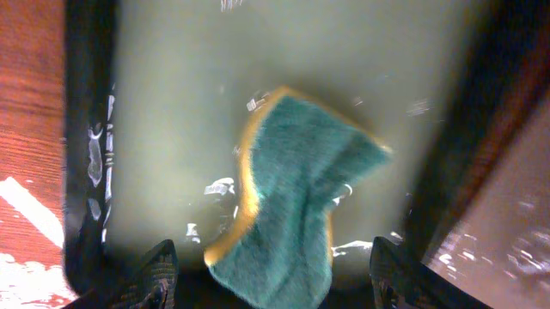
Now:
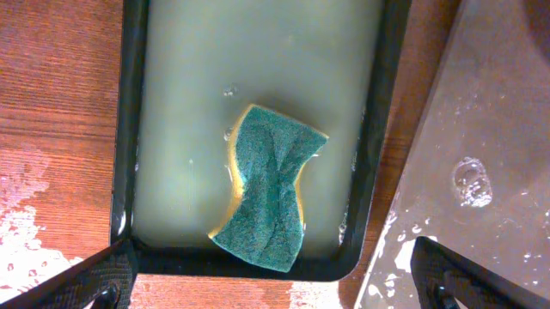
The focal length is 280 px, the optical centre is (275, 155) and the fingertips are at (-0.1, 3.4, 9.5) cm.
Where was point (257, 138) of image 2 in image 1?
[286, 145]
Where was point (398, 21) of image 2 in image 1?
out of view
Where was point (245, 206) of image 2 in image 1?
[259, 230]
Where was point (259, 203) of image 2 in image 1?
[278, 232]
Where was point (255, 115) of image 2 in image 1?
[287, 109]
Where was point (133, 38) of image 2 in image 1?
out of view
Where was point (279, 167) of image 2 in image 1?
[311, 184]
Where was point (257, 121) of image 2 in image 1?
[289, 119]
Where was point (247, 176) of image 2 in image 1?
[266, 193]
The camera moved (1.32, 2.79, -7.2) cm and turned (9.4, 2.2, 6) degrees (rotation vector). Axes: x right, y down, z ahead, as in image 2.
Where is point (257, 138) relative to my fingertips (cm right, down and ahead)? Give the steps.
Same point in image 1: (286, 145)
Lens distortion: small
Without the rotation = (286, 145) rotated by (-9.4, -2.2, -6) degrees = (277, 191)
Shift in y = 191 - 138 = 53 px
Pixels from centre = 191 - 155 = 36 px
Depth = (focal length * move down - pixels from centre * move ahead) / shift = (280 * 2.79 - 36 * (-7.2)) / 53 = (781.2 - (-259.2)) / 53 = 1040.4 / 53 = 19.6 cm
Right of the camera = (x - centre x) * depth / focal length = (257 - 275) * 19.6 / 280 = -1.3 cm
Down from the camera = (y - centre y) * depth / focal length = (138 - 155) * 19.6 / 280 = -1.2 cm
Offset = (right, down, depth) - fingertips = (-1.3, -1.2, 19.6) - (-0.1, 3.4, 9.5) = (-1.2, -4.6, 10.1) cm
Between the fingers? no
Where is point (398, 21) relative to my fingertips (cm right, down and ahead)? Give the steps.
Same point in image 1: out of view, so can't triangulate
Estimated depth ~ 21.8 cm
Right of the camera = (x - centre x) * depth / focal length = (398 - 275) * 21.8 / 280 = 9.6 cm
Down from the camera = (y - centre y) * depth / focal length = (21 - 155) * 21.8 / 280 = -10.4 cm
Offset = (right, down, depth) - fingertips = (9.6, -10.4, 21.8) - (-0.1, 3.4, 9.5) = (9.7, -13.8, 12.3) cm
Between the fingers? no
